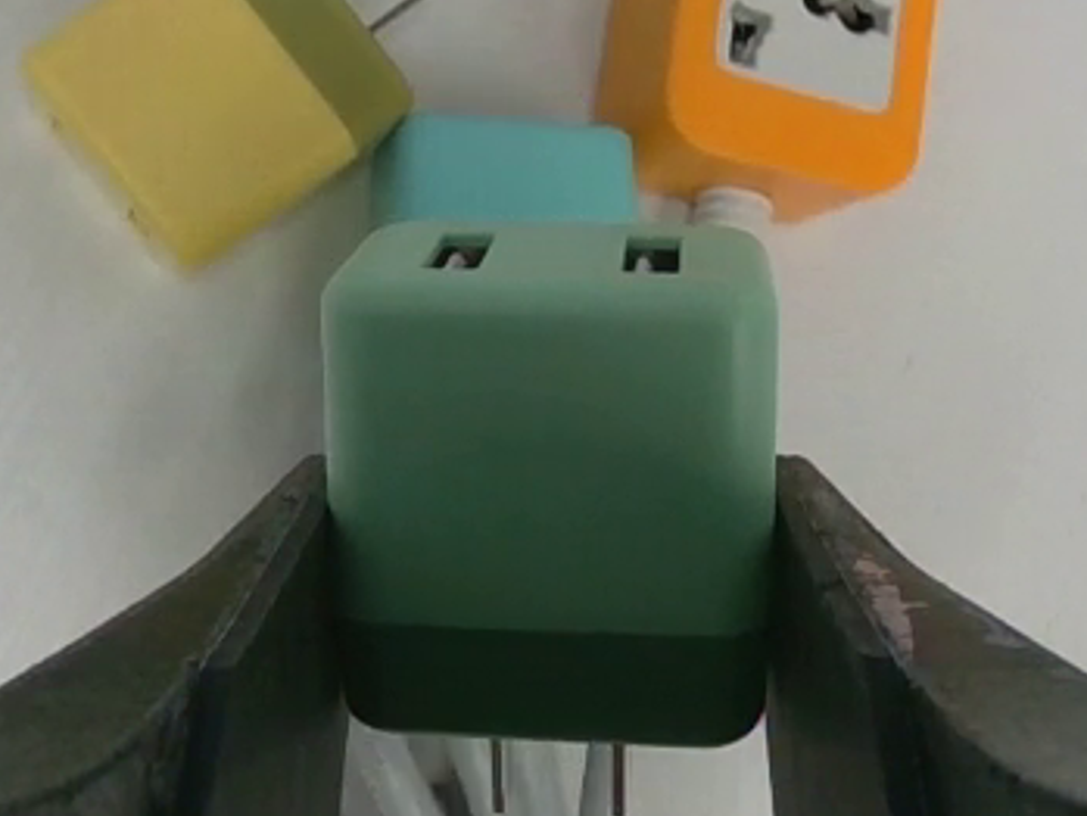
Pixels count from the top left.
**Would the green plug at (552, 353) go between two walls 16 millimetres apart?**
Nope

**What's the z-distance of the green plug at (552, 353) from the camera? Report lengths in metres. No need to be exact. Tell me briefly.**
The distance from the camera to the green plug at (552, 353) is 0.12 metres.

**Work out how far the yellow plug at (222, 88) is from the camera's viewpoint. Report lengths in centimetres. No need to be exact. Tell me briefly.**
In this image, the depth of the yellow plug at (222, 88) is roughly 20 centimetres.

